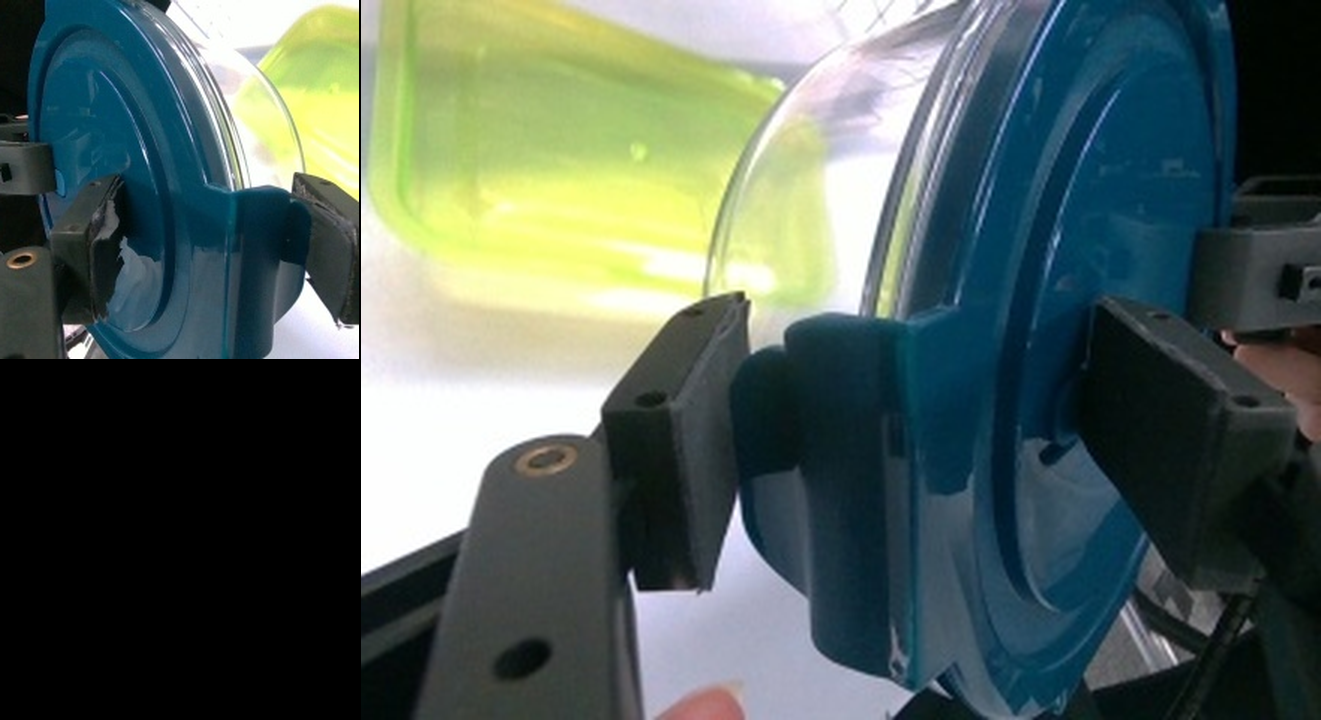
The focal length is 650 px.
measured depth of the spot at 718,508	3.5 inches
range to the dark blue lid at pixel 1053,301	4.0 inches
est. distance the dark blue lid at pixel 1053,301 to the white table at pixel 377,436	7.8 inches
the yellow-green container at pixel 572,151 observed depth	10.4 inches
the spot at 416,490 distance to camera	7.8 inches
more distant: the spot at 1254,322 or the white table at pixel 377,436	the white table at pixel 377,436
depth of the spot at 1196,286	6.2 inches
